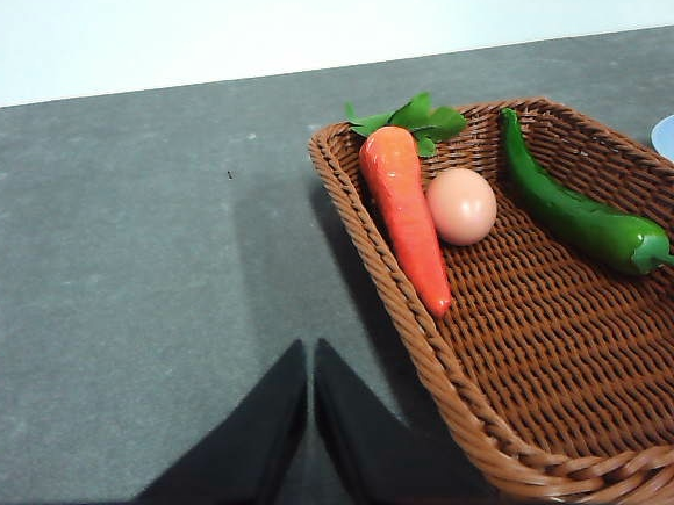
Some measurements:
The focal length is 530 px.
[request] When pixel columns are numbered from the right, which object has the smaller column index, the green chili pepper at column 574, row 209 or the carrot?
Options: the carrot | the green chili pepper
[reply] the green chili pepper
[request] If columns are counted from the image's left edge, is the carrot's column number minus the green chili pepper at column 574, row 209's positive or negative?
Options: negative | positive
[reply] negative
